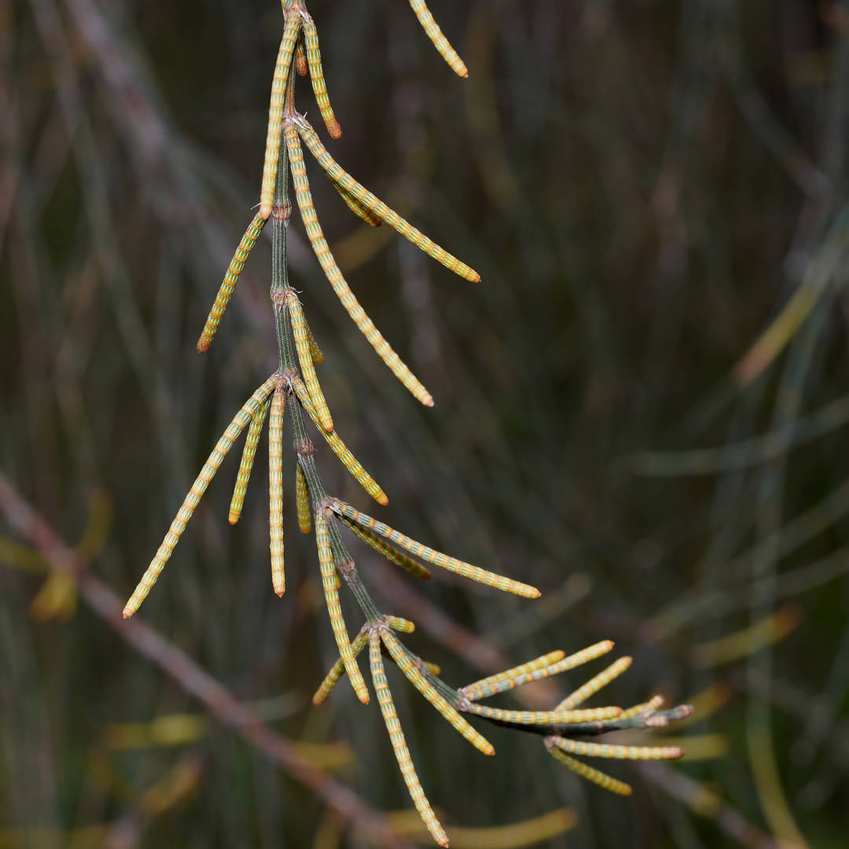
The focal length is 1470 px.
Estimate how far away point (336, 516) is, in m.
0.208
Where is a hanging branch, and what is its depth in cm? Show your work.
Position in the image: (338, 511)
Edges: (284, 0), (445, 844)
Apparent size = sqrt((445 - 284)^2 + (844 - 0)^2) = 859 px
True size: about 11.9 cm
Depth = focal length * true size / apparent size = 1470 * 11.9 / 859 = 20.4 cm
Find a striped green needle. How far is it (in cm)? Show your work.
Position in the image: (197, 494)
Edges: (124, 617), (273, 374)
Apparent size = sqrt((273 - 124)^2 + (617 - 374)^2) = 285 px
True size: about 3.8 cm
Depth = focal length * true size / apparent size = 1470 * 3.8 / 285 = 19.6 cm
